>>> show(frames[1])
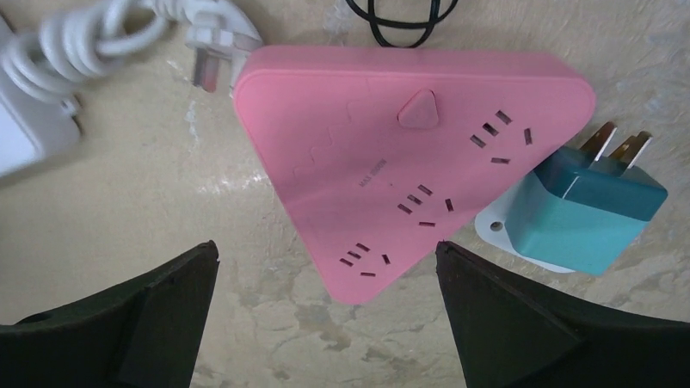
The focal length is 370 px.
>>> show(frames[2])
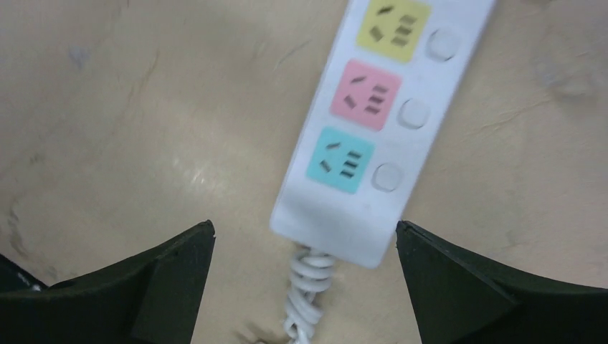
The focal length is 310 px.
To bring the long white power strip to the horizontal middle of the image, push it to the left.
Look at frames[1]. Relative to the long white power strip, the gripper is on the right.
